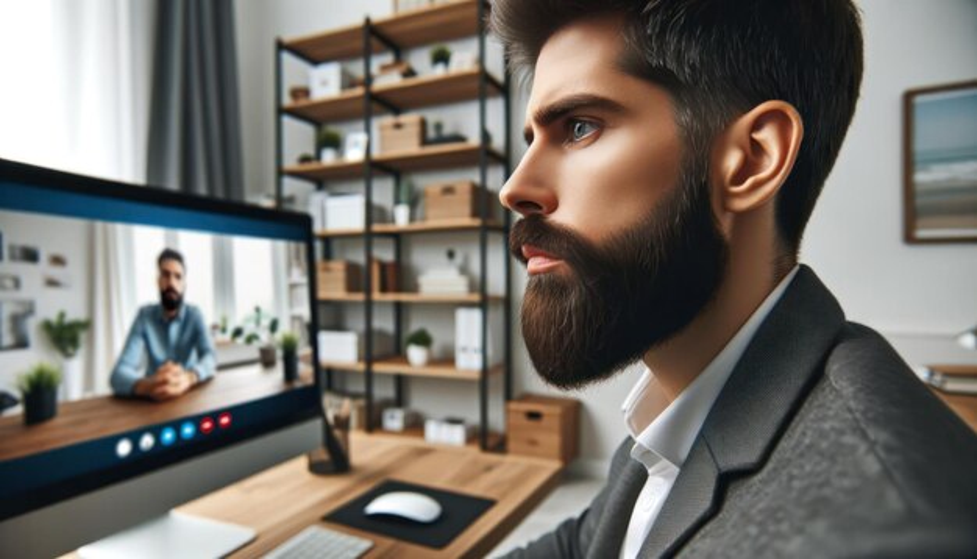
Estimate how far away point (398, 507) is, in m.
0.862
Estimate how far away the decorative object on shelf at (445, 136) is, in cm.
277.8
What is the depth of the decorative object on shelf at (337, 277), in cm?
302.1
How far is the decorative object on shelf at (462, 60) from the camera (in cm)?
275.8
